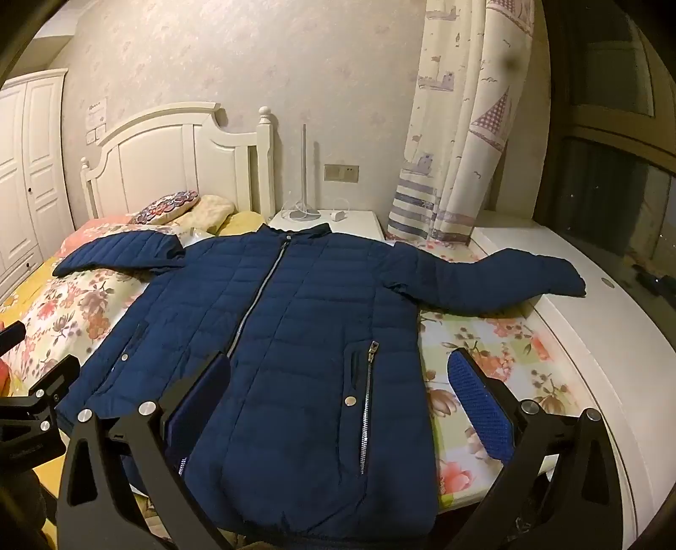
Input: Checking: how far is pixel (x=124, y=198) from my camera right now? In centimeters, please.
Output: About 126.3 cm
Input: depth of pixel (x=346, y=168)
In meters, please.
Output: About 1.217 m
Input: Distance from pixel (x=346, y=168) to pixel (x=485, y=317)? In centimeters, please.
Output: About 103.7 cm
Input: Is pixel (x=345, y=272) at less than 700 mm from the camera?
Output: Yes
